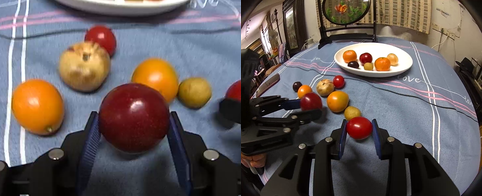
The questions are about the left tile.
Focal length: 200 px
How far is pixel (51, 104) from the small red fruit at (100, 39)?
76 millimetres

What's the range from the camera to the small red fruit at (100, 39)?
171 millimetres

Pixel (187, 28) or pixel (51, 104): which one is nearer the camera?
pixel (51, 104)

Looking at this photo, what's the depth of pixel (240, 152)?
148 millimetres

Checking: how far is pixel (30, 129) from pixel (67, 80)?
47 millimetres

